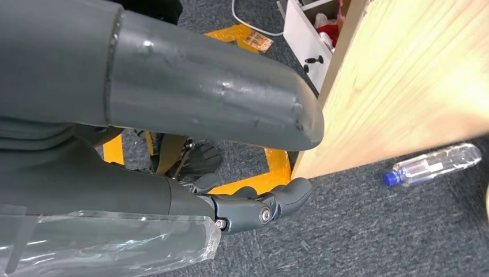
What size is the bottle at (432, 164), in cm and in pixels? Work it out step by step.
Actual size ≈ 22.4 cm
Opposite edges: (383, 180), (479, 150)
Apparent size = √((479 − 383)² + (180 − 150)²) = 101 px
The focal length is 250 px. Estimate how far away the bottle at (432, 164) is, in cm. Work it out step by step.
Depth = focal length × actual size / apparent size = 250 × 22.4 / 101 = 55.4 cm
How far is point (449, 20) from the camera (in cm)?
14.9
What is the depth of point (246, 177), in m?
0.640
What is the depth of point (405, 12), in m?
0.133
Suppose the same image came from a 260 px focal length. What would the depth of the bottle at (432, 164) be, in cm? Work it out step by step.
Depth = focal length × actual size / apparent size = 260 × 22.4 / 101 = 57.7 cm
